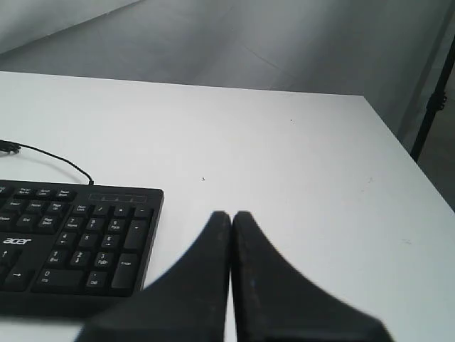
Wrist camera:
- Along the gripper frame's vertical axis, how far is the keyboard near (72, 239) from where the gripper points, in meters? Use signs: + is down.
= 0.103
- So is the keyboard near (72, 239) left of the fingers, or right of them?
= left
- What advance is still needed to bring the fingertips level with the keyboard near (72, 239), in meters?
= 0.168
